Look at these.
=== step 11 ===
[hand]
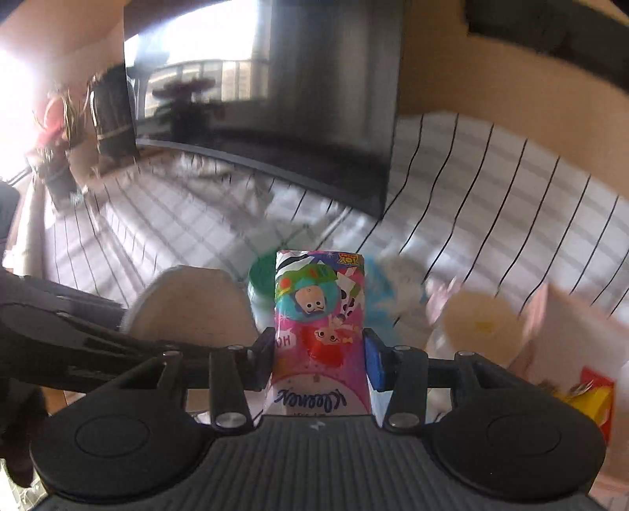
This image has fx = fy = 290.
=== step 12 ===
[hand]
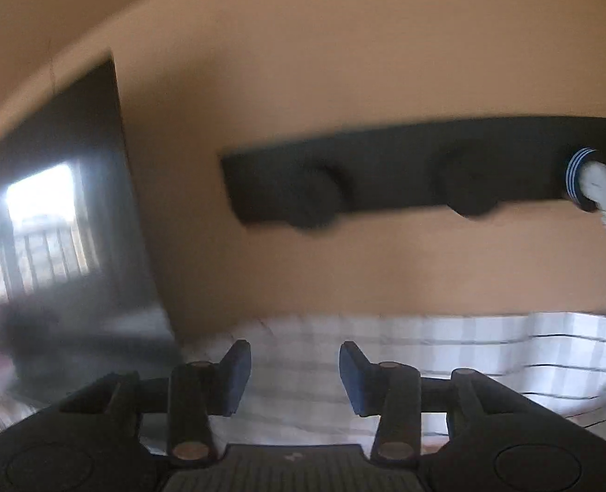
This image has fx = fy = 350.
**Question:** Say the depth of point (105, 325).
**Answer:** 0.293 metres

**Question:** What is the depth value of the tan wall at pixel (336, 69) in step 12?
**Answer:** 0.291 metres

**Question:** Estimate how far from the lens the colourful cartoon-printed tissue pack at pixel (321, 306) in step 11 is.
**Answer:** 0.125 metres

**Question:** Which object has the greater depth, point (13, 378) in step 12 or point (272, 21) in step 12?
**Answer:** point (13, 378) in step 12

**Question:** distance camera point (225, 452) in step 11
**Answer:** 0.046 metres

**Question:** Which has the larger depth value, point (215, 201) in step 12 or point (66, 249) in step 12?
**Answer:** point (215, 201) in step 12

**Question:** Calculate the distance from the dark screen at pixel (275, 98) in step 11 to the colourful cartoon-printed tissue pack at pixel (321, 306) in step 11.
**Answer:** 0.311 metres

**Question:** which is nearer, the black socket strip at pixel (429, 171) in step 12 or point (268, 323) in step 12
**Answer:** the black socket strip at pixel (429, 171) in step 12

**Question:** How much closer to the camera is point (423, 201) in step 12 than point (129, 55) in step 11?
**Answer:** 0.190 metres

